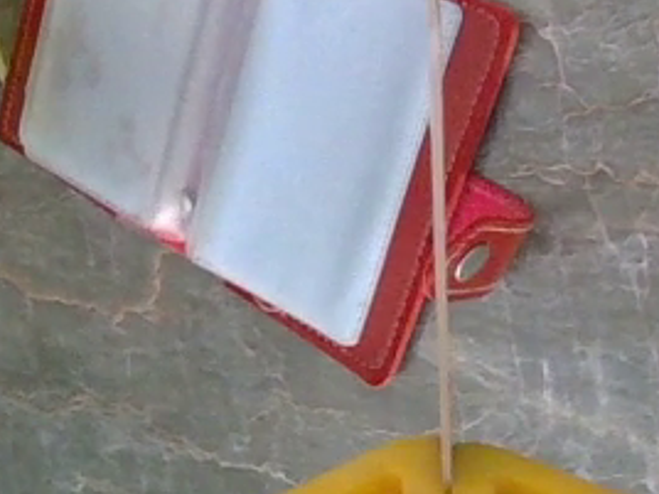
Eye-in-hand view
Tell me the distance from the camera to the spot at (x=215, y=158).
Roughly 272mm

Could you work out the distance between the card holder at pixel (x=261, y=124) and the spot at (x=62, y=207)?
Roughly 95mm

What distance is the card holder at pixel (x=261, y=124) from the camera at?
Roughly 260mm

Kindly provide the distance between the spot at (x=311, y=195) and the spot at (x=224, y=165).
Roughly 30mm

